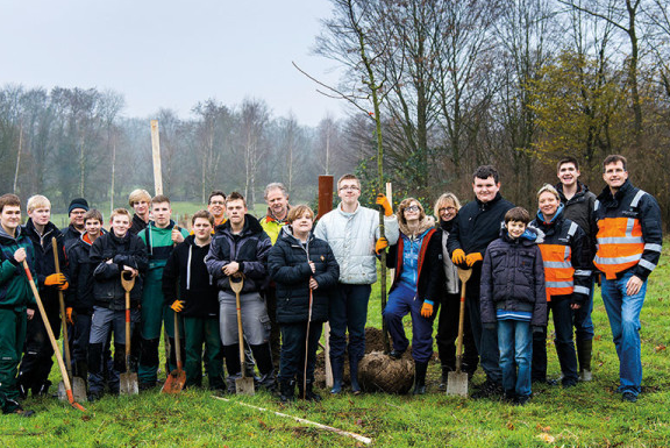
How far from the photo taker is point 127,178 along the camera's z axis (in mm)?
49776

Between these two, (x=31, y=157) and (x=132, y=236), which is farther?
(x=31, y=157)

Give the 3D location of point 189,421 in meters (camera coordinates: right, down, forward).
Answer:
(-1.30, 1.76, 5.05)

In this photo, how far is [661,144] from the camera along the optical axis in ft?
61.6

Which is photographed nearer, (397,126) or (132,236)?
(132,236)

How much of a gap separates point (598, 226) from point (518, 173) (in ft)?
57.5

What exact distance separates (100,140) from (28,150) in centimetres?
544

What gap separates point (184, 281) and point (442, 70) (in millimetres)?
17111

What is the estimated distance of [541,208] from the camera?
5968 mm

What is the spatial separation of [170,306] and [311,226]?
1.84 metres

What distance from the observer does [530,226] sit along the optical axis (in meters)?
5.58

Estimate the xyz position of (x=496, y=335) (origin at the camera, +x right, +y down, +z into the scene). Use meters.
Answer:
(1.58, 1.10, 5.69)

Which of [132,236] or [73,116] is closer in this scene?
[132,236]

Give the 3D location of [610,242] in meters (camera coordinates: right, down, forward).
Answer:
(2.64, 0.18, 5.63)

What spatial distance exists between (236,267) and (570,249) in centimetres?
336

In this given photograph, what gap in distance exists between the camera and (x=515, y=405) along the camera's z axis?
17.7 feet

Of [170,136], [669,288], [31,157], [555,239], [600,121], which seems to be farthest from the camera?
[170,136]

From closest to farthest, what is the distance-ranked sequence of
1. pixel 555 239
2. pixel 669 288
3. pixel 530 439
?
pixel 530 439
pixel 555 239
pixel 669 288

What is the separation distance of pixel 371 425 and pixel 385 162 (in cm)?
1853

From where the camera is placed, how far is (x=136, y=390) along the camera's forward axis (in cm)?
588

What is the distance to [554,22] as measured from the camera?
72.7 ft

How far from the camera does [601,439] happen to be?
447cm

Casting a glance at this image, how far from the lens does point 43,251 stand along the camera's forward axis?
19.0ft
